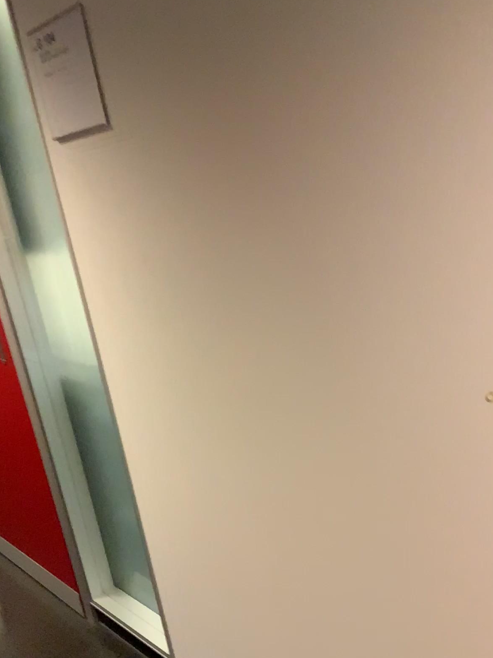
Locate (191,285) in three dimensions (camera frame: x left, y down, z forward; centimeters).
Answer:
(10, -8, 126)

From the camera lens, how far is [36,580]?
2.48 metres

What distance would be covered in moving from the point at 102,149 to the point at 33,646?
165cm

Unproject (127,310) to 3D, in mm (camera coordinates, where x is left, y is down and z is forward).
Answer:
(262, -39, 1483)

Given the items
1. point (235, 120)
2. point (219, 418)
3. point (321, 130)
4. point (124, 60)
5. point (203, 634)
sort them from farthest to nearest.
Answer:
point (203, 634), point (219, 418), point (124, 60), point (235, 120), point (321, 130)

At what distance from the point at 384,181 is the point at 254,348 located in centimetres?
41

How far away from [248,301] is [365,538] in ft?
1.46

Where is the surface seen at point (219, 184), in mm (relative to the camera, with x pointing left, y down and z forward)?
(44, -237, 1110)

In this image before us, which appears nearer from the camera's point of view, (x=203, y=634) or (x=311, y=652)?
(x=311, y=652)

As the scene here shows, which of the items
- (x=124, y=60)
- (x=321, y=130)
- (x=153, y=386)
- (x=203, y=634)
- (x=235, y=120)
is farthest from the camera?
(x=203, y=634)

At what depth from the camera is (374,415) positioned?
1.02 metres

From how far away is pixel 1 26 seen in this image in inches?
68.3

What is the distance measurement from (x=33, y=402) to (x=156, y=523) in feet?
2.03

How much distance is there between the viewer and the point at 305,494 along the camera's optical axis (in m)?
1.20

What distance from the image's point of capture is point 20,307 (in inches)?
77.7

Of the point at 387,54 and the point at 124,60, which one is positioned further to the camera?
the point at 124,60

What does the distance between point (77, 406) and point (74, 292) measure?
0.36m

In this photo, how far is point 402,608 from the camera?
3.62ft

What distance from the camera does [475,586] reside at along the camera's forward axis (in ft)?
3.20

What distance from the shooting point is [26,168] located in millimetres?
1839

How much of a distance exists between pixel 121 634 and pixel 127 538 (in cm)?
30

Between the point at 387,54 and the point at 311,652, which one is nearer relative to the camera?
the point at 387,54

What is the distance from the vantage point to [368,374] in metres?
1.00
